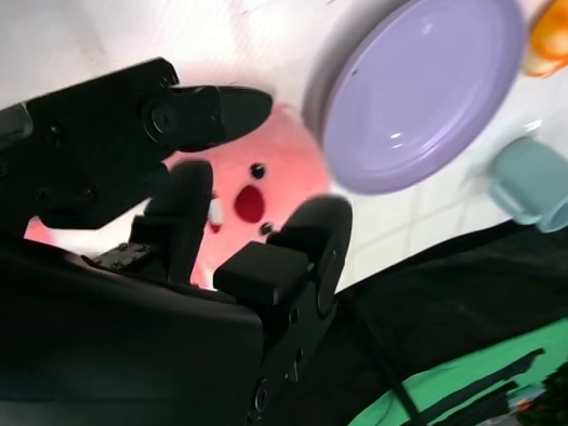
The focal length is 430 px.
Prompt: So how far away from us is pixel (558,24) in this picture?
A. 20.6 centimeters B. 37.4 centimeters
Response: B

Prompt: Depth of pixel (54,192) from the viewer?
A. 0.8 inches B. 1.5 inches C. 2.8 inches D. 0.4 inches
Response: C

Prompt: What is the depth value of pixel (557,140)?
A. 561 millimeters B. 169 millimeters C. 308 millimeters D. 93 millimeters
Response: A

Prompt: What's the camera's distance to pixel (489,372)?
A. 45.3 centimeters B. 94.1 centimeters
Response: B

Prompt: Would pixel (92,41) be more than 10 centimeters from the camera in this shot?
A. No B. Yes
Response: B

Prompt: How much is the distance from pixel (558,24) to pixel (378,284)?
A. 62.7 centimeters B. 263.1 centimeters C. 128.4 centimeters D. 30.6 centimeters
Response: A

